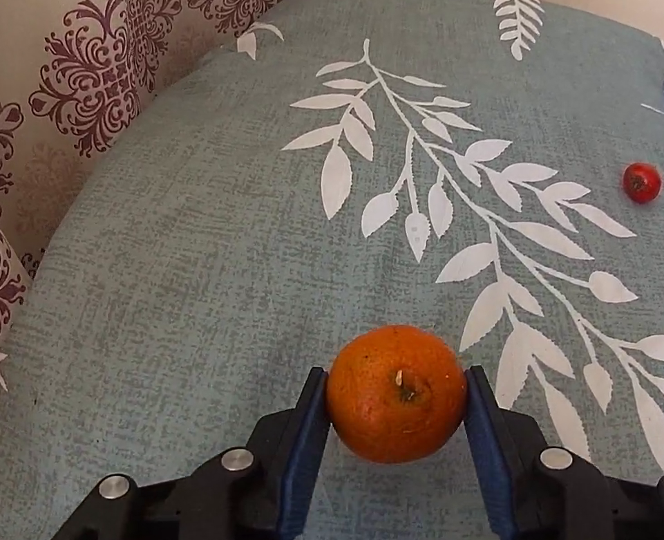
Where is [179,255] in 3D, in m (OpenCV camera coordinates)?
(-0.067, -0.006, 0.180)

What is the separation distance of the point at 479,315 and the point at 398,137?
0.419 ft

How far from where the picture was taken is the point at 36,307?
0.491 ft

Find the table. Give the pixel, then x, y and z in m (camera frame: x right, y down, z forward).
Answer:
(193, 263), at (-0.060, -0.003, 0.179)

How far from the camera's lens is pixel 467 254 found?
0.194 m

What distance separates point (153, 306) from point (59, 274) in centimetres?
5.0

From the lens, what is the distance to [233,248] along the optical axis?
0.612ft

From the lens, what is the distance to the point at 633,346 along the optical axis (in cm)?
15.7

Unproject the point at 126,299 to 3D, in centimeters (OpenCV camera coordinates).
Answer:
(-8.6, 1.2, 16.2)

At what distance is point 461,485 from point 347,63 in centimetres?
30.1

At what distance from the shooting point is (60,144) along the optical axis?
256 mm

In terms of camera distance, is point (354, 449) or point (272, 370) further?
point (272, 370)

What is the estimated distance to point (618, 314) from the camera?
0.552 ft

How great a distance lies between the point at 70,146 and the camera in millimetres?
259

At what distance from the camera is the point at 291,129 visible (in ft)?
0.808

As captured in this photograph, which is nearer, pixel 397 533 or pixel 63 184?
pixel 397 533

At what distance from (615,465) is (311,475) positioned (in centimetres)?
12.2

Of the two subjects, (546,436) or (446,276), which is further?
(446,276)
